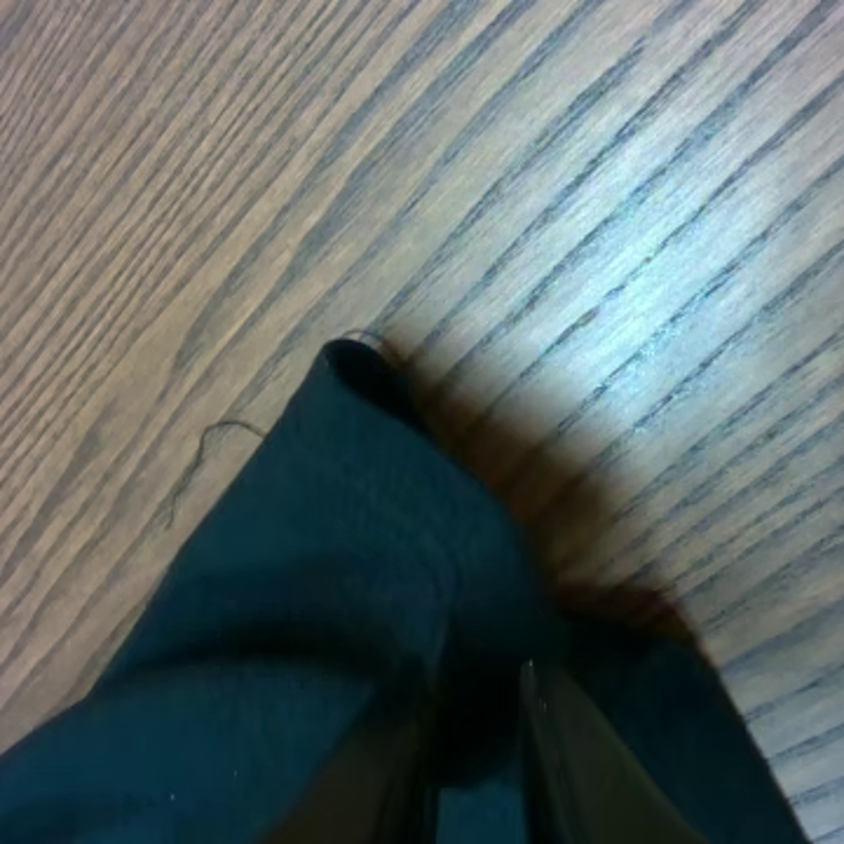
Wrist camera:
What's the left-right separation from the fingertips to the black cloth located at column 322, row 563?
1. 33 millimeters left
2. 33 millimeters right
1
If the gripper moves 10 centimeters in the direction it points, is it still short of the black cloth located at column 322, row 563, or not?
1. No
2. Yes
1
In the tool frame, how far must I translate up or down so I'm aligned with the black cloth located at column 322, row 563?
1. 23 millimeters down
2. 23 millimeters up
1
